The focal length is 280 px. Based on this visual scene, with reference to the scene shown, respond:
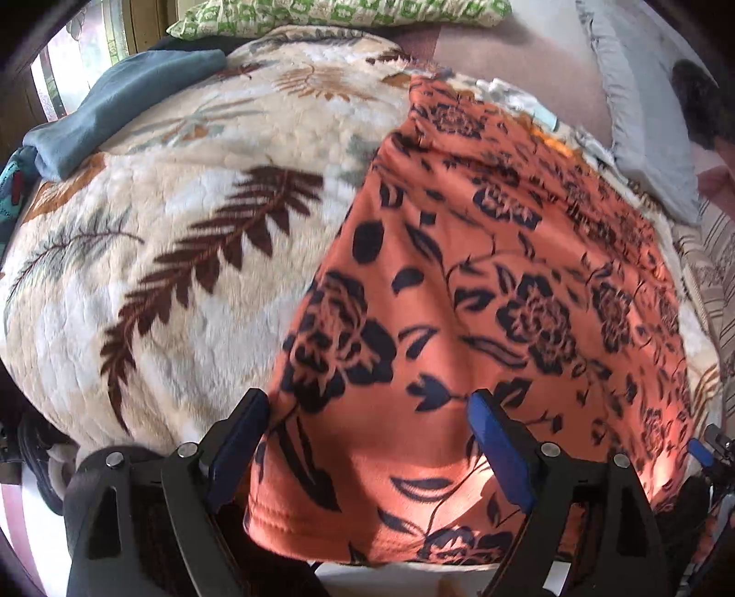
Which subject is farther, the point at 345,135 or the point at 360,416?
the point at 345,135

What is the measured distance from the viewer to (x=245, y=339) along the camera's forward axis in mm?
135

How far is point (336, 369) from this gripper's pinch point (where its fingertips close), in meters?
0.017

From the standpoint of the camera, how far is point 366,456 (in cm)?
12.0

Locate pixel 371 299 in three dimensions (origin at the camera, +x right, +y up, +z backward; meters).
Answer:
(0.003, 0.009, -0.146)

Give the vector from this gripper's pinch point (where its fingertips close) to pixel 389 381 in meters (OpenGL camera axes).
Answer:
(0.011, 0.003, -0.005)

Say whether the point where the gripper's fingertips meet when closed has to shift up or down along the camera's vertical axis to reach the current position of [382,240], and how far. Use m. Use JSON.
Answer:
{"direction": "up", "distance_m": 0.078}

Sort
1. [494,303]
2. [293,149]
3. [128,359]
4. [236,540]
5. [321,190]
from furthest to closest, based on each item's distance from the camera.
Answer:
[293,149]
[321,190]
[494,303]
[128,359]
[236,540]

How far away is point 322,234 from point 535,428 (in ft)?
0.566

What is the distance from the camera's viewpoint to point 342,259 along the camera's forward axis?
0.147m

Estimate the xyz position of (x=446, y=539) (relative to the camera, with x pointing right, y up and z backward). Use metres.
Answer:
(0.043, -0.120, -0.111)

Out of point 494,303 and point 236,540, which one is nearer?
point 236,540

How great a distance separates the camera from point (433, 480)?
11.9 centimetres

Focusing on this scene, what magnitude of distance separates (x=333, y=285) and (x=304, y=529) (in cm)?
11.9

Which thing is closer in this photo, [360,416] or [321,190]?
[360,416]

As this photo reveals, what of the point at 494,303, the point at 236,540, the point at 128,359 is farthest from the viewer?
the point at 494,303

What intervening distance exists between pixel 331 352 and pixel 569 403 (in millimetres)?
153

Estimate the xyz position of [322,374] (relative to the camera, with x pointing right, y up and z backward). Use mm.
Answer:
(-20, -27, -128)

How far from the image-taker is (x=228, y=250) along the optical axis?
15.2 centimetres

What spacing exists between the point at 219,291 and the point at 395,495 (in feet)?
0.462

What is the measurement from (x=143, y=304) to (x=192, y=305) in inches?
1.38

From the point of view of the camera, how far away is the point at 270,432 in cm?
11.0

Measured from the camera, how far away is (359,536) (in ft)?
0.347

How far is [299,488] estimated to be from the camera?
0.343 ft

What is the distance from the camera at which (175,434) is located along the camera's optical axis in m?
0.112

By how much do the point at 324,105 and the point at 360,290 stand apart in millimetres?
251

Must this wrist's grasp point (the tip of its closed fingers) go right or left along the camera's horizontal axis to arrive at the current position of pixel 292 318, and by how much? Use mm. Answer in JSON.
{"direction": "left", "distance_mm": 39}
